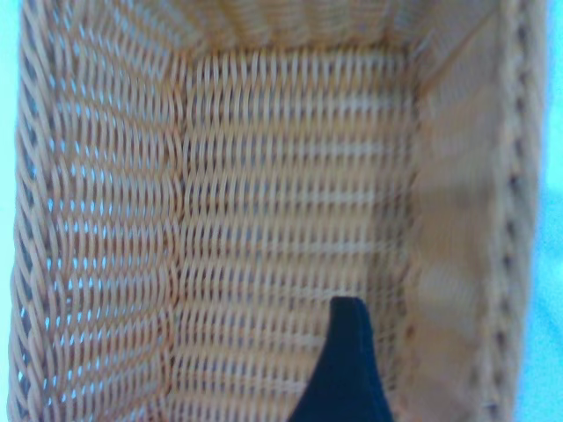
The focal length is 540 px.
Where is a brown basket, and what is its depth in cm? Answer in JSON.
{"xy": [281, 220], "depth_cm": 28.7}
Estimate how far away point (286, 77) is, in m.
0.287
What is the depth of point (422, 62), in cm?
26.4
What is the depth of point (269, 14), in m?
0.258
